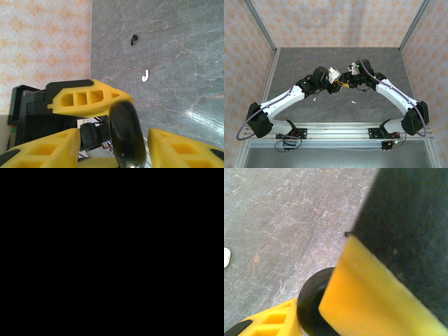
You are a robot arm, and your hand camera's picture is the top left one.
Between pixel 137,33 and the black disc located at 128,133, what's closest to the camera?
It looks like the black disc located at 128,133 is nearer.
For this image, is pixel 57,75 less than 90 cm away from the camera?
Yes.
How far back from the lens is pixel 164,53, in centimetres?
The camera is 30.7 cm from pixel 164,53.
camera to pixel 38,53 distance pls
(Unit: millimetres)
Around 604 mm.
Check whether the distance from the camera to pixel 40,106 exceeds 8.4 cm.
Yes.
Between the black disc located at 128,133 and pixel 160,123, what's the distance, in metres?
Approximately 0.285 m.
